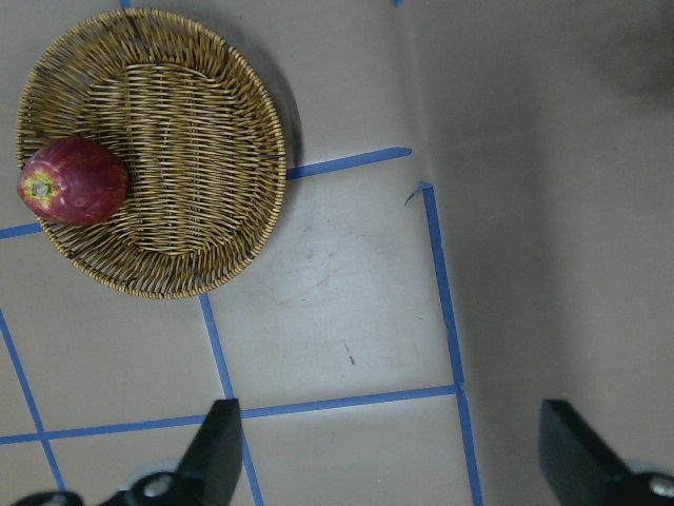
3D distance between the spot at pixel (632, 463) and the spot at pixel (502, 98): 377 millimetres
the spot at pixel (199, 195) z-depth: 481 millimetres
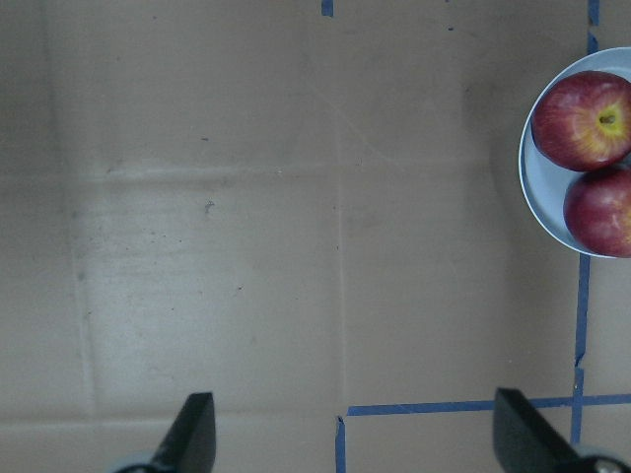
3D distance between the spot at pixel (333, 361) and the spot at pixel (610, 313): 271 millimetres
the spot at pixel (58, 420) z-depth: 445 millimetres
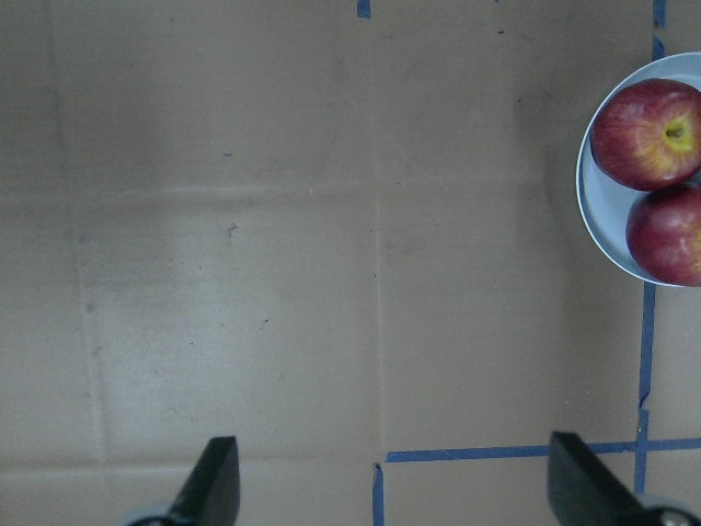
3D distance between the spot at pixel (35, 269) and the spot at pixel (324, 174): 254 millimetres
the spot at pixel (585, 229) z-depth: 422 millimetres
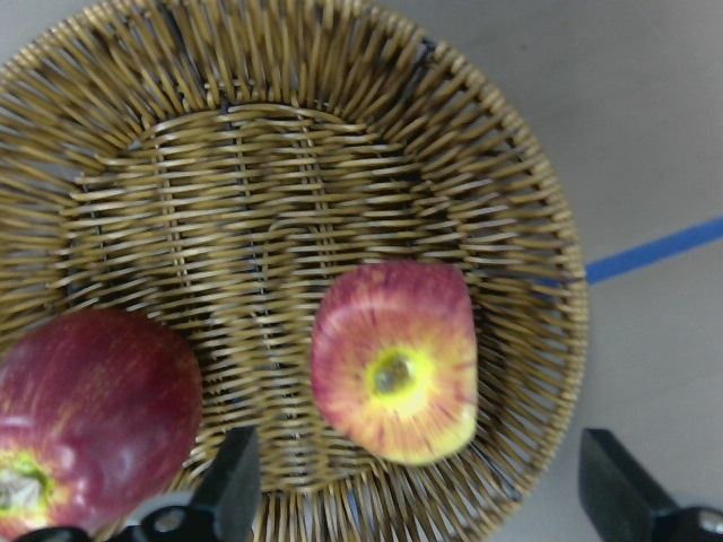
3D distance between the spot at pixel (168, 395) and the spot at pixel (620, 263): 198 millimetres
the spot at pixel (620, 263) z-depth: 233 millimetres
